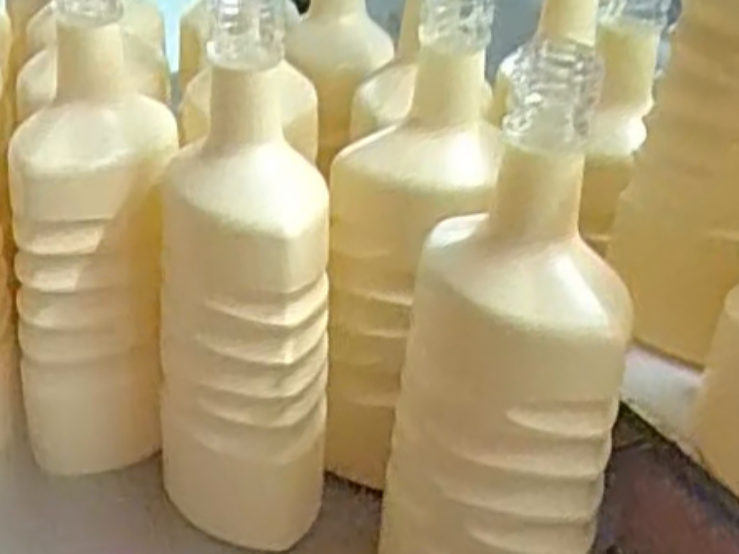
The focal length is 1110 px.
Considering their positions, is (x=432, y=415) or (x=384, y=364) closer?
(x=432, y=415)

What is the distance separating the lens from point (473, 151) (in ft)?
1.652

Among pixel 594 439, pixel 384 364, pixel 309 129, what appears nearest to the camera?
pixel 594 439

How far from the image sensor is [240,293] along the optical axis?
18.29 inches

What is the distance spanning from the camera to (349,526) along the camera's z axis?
0.553 m

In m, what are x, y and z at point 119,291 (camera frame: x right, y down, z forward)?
(-0.120, 0.007, 0.529)

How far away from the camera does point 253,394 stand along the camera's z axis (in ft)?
1.610

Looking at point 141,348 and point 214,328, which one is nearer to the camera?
point 214,328

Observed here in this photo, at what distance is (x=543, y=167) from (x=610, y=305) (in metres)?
0.055

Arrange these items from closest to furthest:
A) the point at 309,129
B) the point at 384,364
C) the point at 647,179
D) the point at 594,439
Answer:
the point at 594,439
the point at 647,179
the point at 384,364
the point at 309,129

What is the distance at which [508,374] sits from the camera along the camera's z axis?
16.14 inches

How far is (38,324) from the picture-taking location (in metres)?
0.530

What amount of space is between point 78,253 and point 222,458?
117 mm

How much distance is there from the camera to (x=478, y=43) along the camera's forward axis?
496mm

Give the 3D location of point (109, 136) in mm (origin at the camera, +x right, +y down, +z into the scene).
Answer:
(-117, -63, 500)

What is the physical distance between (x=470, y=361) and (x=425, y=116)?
0.145 m

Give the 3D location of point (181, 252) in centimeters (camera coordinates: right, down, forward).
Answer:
(-8.2, -1.1, 48.1)

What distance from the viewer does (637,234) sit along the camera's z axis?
1.589ft

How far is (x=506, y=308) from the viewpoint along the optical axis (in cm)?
40.3

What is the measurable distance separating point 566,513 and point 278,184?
7.06 inches

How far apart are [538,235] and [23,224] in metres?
0.236

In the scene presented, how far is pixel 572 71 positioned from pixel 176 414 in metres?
0.261

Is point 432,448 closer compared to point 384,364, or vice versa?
point 432,448
